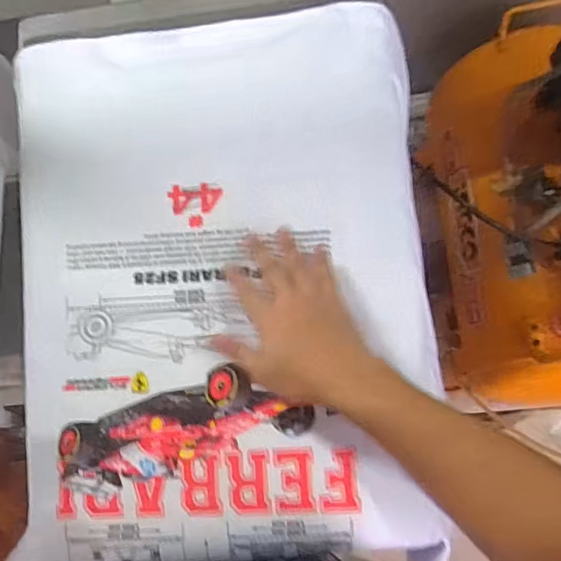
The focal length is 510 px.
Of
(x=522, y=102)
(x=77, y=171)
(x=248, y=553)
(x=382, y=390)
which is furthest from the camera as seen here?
(x=522, y=102)

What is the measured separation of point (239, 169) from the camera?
55.4 cm

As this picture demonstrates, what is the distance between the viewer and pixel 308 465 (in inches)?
17.91

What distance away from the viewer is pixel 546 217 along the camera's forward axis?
34.05 inches

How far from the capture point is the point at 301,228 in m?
0.543

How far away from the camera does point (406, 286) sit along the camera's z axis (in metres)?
0.519

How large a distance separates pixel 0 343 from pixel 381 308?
1.434 ft

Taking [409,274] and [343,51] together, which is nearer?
[409,274]

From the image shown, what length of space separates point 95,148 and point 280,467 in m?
0.372

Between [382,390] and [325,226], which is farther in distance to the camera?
[325,226]

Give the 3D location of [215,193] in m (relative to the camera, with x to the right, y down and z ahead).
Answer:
(-0.069, -0.085, 0.547)

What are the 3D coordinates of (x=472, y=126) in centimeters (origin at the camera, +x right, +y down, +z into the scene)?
(37.9, -29.6, 116.6)

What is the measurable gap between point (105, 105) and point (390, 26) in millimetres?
305

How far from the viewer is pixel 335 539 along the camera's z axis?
442 mm

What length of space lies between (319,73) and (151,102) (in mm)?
172

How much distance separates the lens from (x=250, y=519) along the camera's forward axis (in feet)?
1.448

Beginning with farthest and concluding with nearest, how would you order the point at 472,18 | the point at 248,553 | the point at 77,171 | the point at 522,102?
the point at 472,18 > the point at 522,102 > the point at 77,171 > the point at 248,553

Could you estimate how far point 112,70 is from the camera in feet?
1.835

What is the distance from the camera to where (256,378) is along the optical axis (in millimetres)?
432

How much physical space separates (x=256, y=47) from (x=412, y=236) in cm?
24.8

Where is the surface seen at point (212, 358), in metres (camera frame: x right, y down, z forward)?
(-0.067, 0.077, 0.489)

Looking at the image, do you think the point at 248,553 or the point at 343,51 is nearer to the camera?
the point at 248,553

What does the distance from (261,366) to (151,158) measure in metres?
0.259
